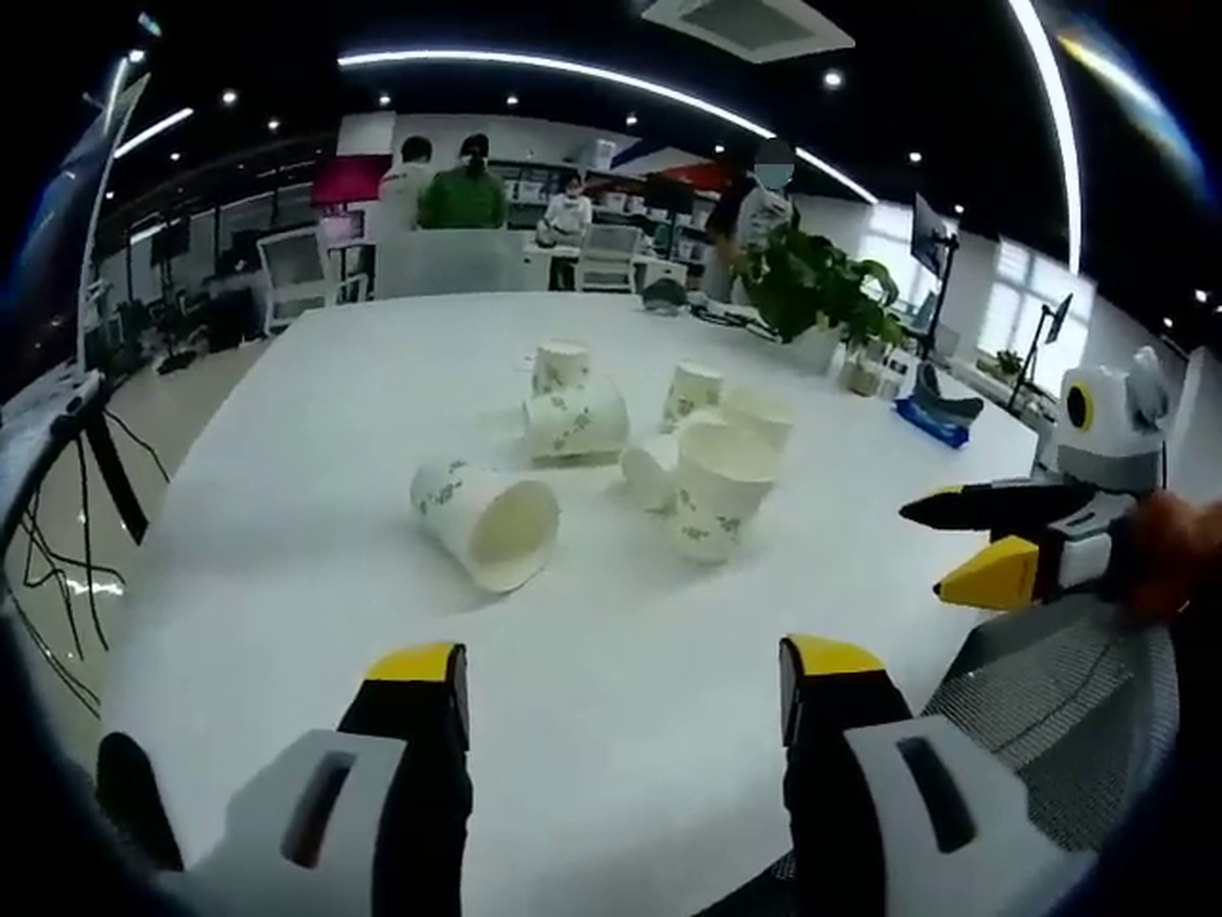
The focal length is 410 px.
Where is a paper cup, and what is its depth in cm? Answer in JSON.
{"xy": [575, 421], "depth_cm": 34.5}
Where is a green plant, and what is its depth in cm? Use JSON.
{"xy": [804, 285], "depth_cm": 66.8}
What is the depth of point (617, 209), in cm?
448.6
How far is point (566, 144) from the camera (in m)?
3.870
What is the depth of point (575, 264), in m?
2.705
